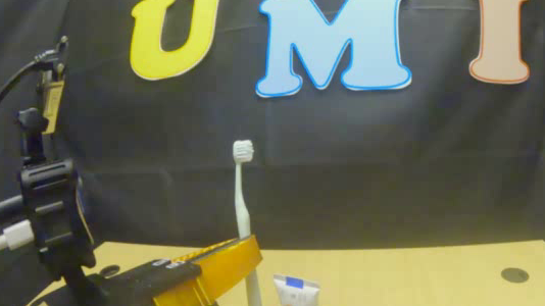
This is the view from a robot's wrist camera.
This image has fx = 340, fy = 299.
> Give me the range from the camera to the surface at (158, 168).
The depth is 34.2 in.
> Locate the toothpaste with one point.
(297, 305)
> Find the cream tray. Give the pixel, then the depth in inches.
This image doesn't seem to have a cream tray in it.
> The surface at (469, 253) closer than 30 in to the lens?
Yep
